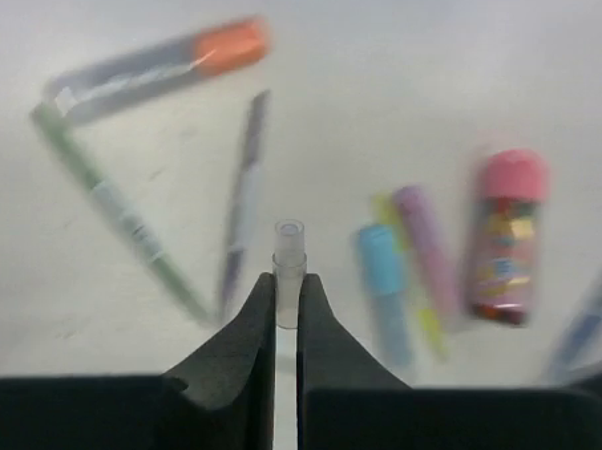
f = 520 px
### Would you say point (146, 94) or point (346, 292) is farther from the camera? Use a full sentence.
Between point (146, 94) and point (346, 292), the more distant from the lens is point (346, 292).

### Would you say point (495, 148) or point (5, 373) is farther from the camera? Use a full sentence.
Between point (495, 148) and point (5, 373), the more distant from the lens is point (495, 148).

### Would you say point (275, 446) or point (580, 272) is farther from the camera? Use a full sentence.
Between point (275, 446) and point (580, 272), the more distant from the lens is point (580, 272).

### Estimate how far point (580, 272) lies from point (146, 94) in the physical scene. Measure in mm. No need to be exact. Use a full sentence.
The real-world distance between point (146, 94) and point (580, 272) is approximately 385 mm.

### Estimate the camera's range to point (374, 250). Measure in mm. No need to be exact. Use a full sentence.
From the viewpoint of this photo, point (374, 250) is 331 mm away.

### Distance, point (275, 446) to point (5, 373)? Measure in mm. No need to be exact. Use a full sentence.
distance from point (275, 446) to point (5, 373) is roughly 153 mm

